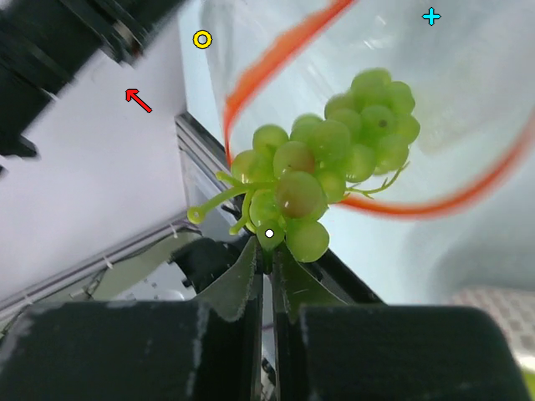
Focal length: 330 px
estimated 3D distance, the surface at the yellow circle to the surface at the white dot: 15.1 inches
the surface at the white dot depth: 5.3 inches
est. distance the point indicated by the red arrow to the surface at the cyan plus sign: 18.5 inches
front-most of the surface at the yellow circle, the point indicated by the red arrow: the surface at the yellow circle
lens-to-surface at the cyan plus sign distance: 7.8 inches
